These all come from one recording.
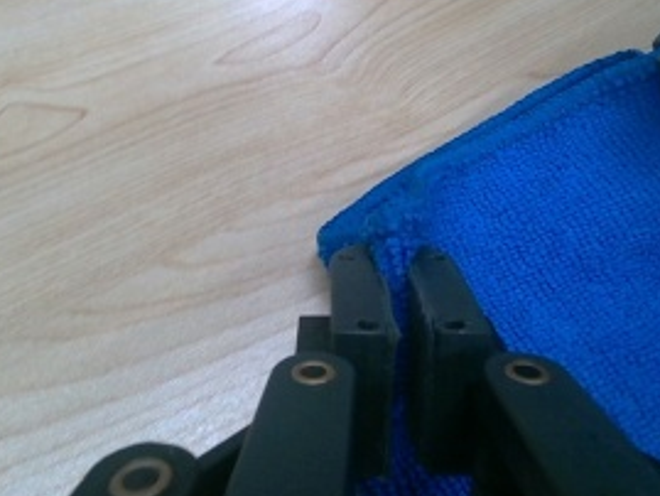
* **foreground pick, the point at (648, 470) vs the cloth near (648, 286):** the point at (648, 470)
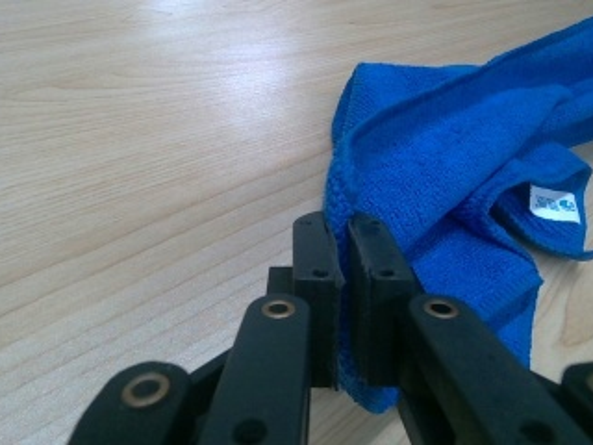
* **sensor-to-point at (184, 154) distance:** 19 centimeters
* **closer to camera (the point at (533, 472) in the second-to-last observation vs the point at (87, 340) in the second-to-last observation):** the point at (533, 472) in the second-to-last observation
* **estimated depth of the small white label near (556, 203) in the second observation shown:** 19 centimeters
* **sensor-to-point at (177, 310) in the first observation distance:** 12 centimeters
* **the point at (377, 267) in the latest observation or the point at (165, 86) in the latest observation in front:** the point at (377, 267) in the latest observation
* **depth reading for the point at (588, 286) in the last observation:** 18 centimeters
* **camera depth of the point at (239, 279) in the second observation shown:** 15 centimeters
